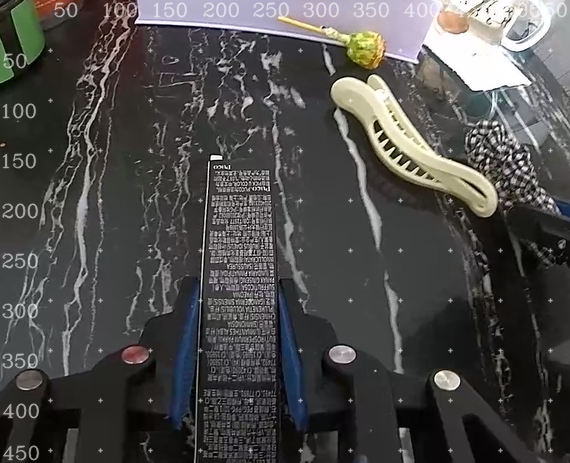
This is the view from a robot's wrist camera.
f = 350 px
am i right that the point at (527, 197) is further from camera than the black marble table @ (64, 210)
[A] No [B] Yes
B
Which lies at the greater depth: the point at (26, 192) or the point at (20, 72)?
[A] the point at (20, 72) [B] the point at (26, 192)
A
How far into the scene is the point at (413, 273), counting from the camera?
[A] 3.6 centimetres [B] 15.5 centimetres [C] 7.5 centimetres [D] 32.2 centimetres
B
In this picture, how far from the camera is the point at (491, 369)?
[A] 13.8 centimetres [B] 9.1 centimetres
A
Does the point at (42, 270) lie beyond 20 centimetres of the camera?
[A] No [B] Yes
A
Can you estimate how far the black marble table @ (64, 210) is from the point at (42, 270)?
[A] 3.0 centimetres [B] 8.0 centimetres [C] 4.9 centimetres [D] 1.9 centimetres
A
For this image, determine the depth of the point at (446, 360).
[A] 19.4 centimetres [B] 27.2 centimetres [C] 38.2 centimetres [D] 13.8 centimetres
D
